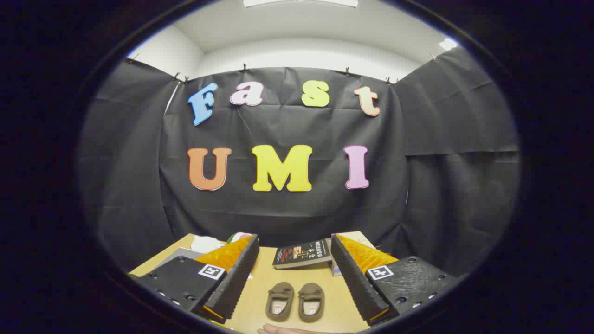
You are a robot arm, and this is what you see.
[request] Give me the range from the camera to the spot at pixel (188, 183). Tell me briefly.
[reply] It's roughly 82.5 cm from the lens.
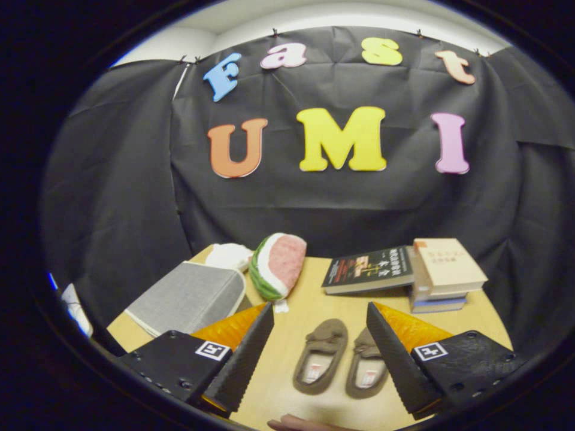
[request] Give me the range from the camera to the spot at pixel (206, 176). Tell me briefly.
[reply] It's roughly 97.1 cm from the lens.
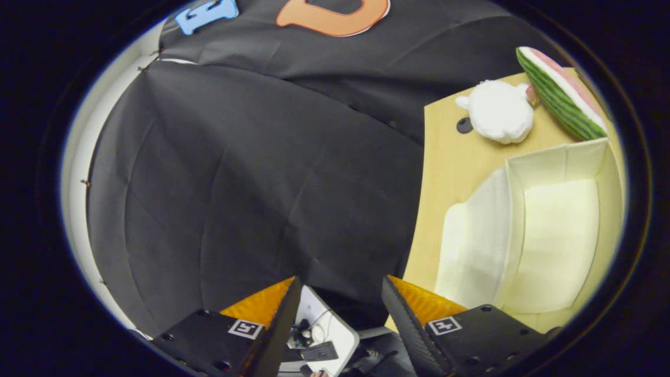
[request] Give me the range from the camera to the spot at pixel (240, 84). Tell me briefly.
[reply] It's roughly 60.5 cm from the lens.
